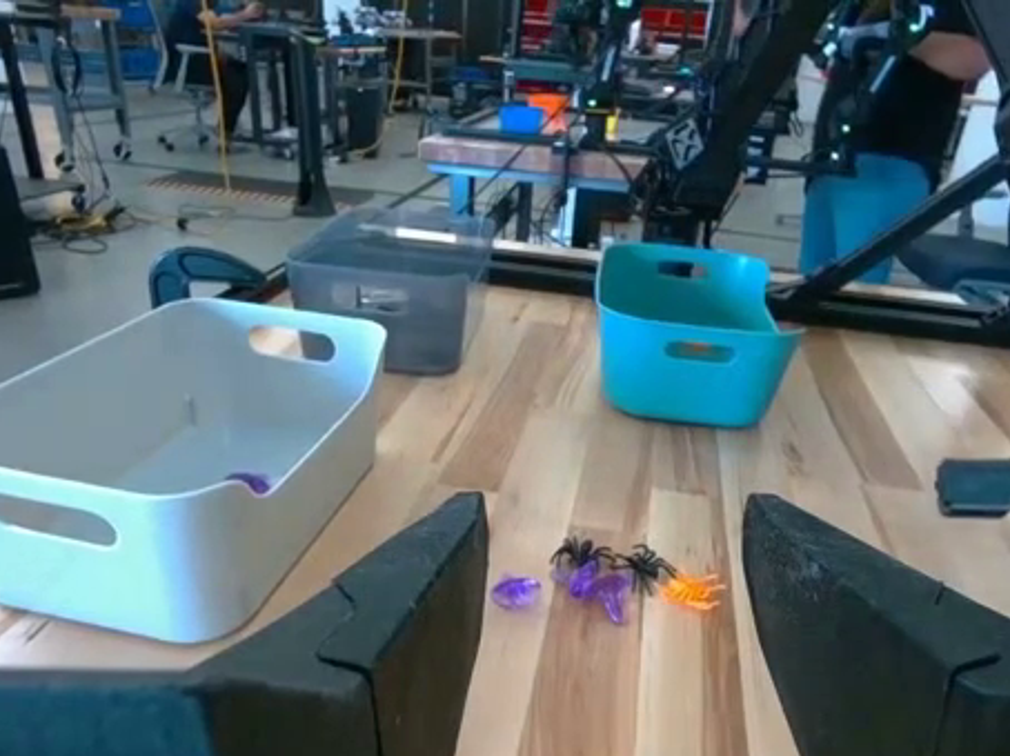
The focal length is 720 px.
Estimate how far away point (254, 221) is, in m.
4.05
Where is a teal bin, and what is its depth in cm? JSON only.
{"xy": [697, 347], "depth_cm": 49.9}
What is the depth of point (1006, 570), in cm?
39.5
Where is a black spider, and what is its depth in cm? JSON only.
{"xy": [648, 568], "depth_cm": 36.9}
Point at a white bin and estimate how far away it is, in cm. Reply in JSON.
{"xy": [58, 488], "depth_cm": 26.5}
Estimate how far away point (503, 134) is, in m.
1.82
